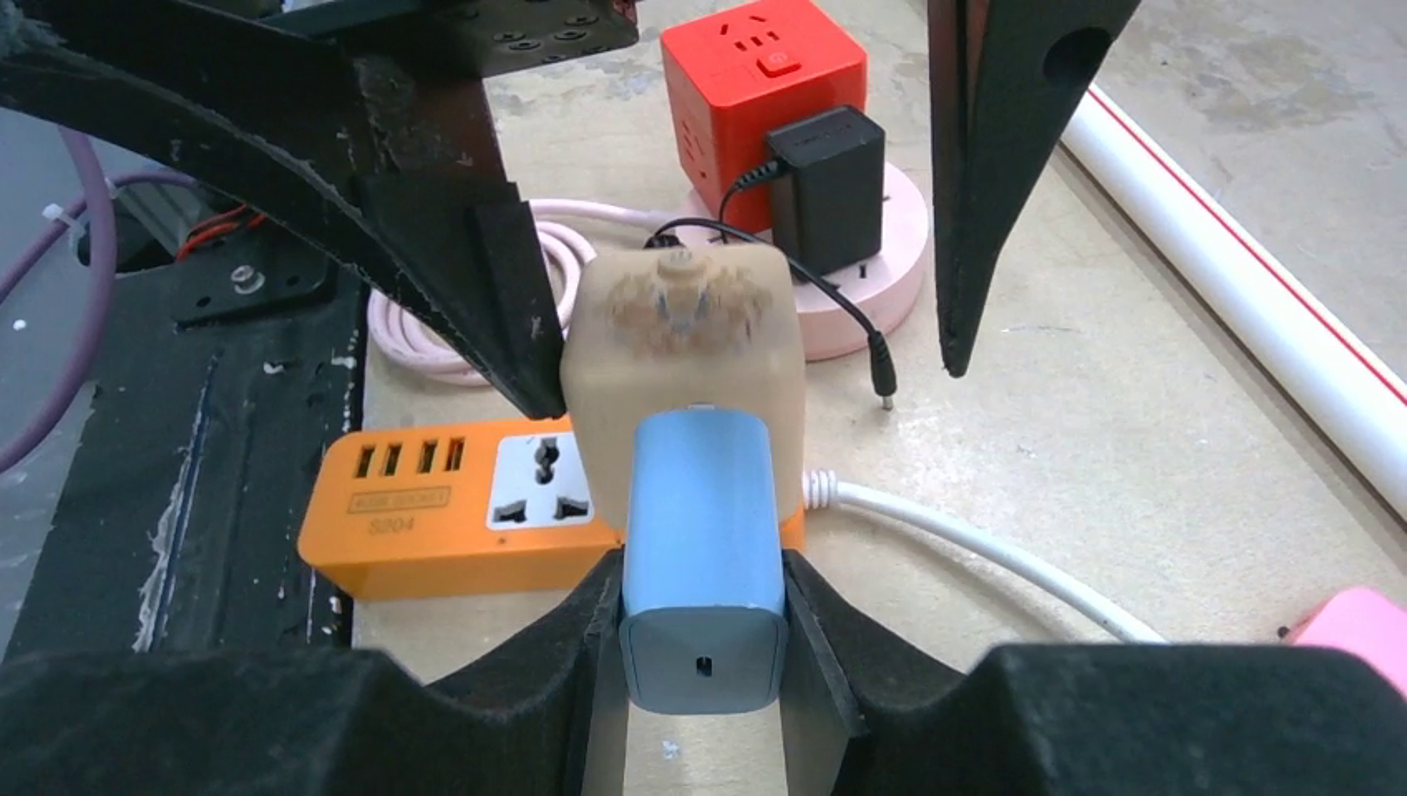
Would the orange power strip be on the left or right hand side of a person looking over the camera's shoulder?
left

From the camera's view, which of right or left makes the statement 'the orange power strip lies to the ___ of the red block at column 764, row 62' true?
left

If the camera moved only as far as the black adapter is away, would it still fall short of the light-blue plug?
no

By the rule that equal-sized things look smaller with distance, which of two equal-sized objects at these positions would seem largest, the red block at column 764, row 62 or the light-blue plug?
the light-blue plug

